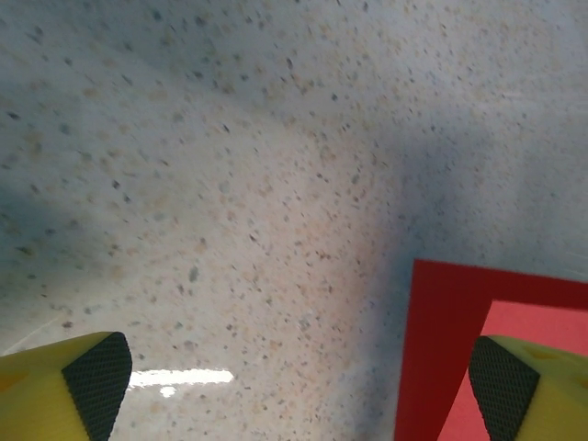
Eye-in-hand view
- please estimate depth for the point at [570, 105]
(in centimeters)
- The depth is 30.0 cm.
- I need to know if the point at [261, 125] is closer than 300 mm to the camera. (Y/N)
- Y
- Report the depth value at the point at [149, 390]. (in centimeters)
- Looks like 13.0 cm.
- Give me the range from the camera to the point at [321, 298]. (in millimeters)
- I'd estimate 172 mm.
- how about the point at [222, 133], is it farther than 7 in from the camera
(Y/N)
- N
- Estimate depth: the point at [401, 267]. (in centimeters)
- That's 20.6 cm.
